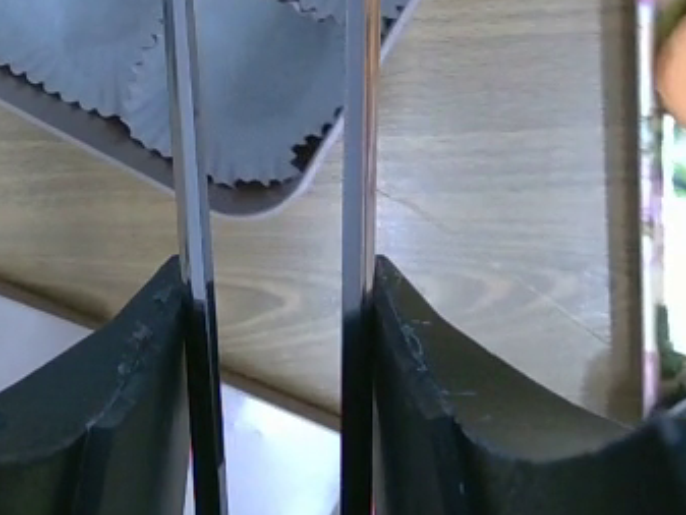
Is it the spot at pixel (135, 159) or the spot at pixel (587, 60) that's closer to the camera?

The spot at pixel (135, 159).

Is it the spot at pixel (322, 155) or the spot at pixel (630, 143) that's closer to the camera?

The spot at pixel (322, 155).

Is it the spot at pixel (310, 330) or the spot at pixel (418, 402) that's closer to the camera?

The spot at pixel (418, 402).

how far away is the spot at pixel (198, 424) from the camera in this shot
Roughly is fine. Don't use digits.

Thirteen centimetres.

Q: distance between the spot at pixel (418, 402) and the spot at pixel (587, 60)? Roughly is fine. Don't use digits.

Twenty centimetres.

